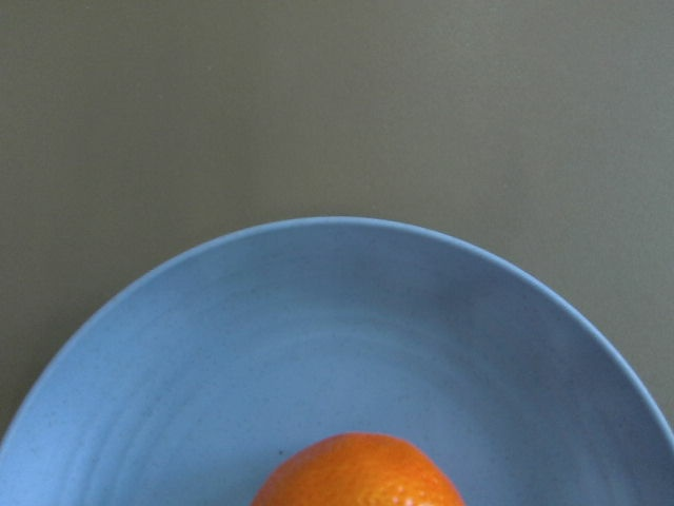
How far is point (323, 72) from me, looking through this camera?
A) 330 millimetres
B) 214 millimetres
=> B
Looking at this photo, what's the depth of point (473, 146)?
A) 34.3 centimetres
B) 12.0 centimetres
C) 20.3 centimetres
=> C
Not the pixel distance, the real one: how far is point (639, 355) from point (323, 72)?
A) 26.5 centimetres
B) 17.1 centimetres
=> B
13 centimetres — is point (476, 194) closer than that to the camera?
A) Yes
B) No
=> B
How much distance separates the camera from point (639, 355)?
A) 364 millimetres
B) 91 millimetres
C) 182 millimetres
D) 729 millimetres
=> C
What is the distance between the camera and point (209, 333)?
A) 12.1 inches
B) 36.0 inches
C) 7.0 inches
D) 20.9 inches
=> C
